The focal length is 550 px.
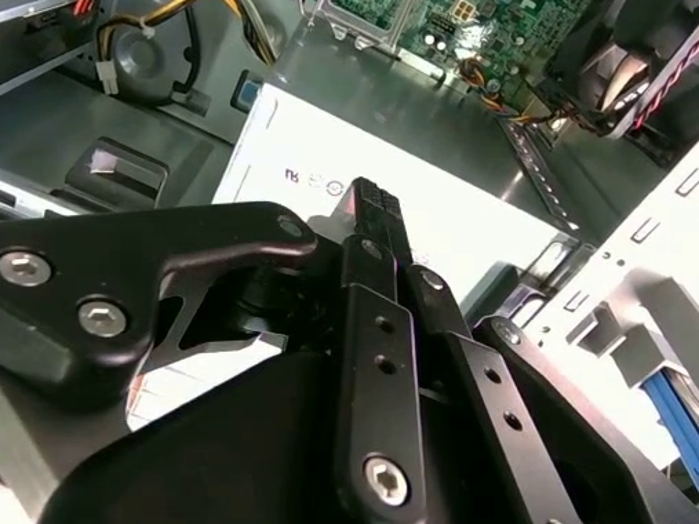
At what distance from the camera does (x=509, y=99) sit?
329mm

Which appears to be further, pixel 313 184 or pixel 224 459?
pixel 313 184

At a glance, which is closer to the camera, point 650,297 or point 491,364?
point 491,364

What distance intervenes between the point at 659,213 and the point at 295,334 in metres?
0.15

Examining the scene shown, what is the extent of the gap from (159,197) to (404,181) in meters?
0.10

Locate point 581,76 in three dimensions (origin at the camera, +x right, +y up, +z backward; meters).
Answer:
(0.106, 0.085, -0.247)

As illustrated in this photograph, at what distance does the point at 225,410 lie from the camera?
72 mm

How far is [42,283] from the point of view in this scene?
0.07m

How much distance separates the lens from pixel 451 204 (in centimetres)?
21.4

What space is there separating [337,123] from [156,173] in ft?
0.25

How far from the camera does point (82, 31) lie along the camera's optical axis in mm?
295

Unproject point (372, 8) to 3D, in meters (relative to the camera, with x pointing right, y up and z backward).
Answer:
(0.013, 0.139, -0.296)

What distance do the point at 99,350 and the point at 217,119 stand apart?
0.31 metres

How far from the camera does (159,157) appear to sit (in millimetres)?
306

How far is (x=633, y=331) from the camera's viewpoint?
0.44m

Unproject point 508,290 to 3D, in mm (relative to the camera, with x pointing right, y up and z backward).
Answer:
(65, -12, -226)

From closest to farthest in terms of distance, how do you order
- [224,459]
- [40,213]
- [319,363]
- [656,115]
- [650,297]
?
[224,459] < [319,363] < [656,115] < [40,213] < [650,297]

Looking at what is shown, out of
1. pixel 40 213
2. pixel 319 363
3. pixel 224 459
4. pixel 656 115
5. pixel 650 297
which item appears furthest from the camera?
pixel 650 297

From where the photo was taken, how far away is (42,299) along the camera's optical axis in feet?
0.22

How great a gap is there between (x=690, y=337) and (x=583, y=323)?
2.65 inches

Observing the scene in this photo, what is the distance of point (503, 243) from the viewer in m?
0.22

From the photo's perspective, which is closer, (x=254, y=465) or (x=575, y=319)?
(x=254, y=465)

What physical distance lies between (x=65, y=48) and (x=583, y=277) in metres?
0.28
